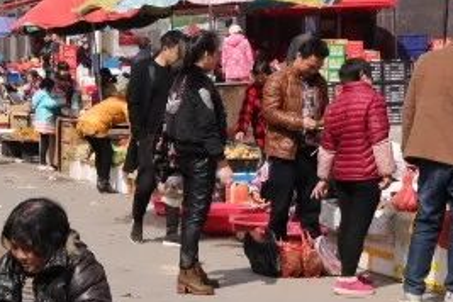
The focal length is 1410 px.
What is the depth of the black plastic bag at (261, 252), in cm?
1058.6
